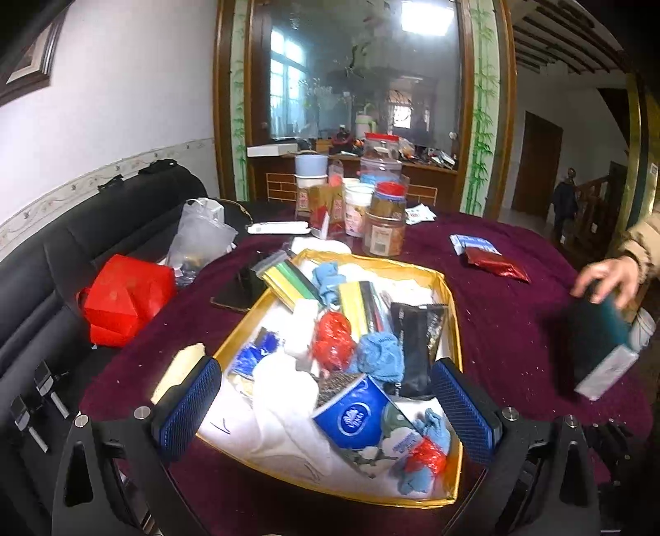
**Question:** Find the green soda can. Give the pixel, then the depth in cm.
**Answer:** I don't see any green soda can in this image.

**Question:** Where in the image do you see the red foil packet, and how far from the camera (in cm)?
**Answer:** [497, 264], 44.2 centimeters

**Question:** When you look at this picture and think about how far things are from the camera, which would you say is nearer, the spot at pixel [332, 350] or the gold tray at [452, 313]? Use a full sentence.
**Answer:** Looking at the spot at pixel [332, 350] and the gold tray at [452, 313], what sits nearer the lens is the spot at pixel [332, 350].

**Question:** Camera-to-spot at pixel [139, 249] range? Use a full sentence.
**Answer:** The scene depth at the spot at pixel [139, 249] is 93.2 centimeters.

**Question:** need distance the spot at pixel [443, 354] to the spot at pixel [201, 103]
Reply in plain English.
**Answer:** Straight-line distance, the spot at pixel [443, 354] to the spot at pixel [201, 103]: 197.8 centimeters.

